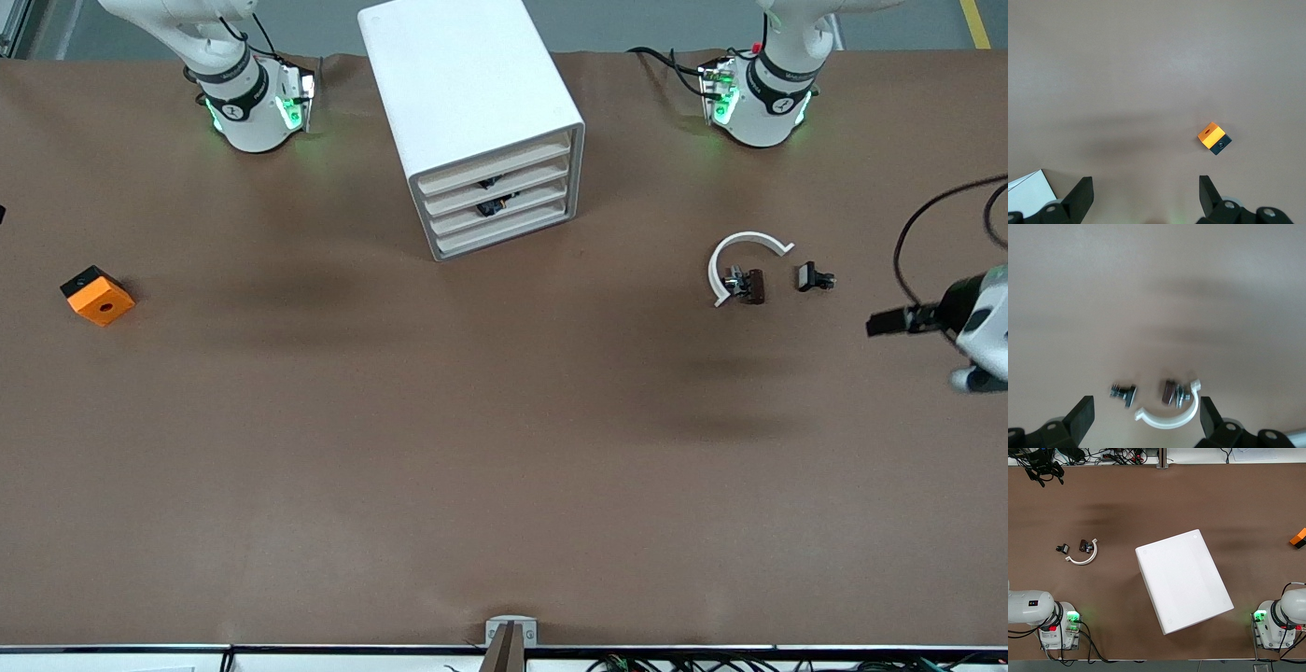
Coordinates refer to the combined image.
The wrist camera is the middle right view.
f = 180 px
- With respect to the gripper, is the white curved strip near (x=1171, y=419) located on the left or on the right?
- Right.
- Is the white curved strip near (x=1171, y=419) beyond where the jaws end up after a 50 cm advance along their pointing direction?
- No.
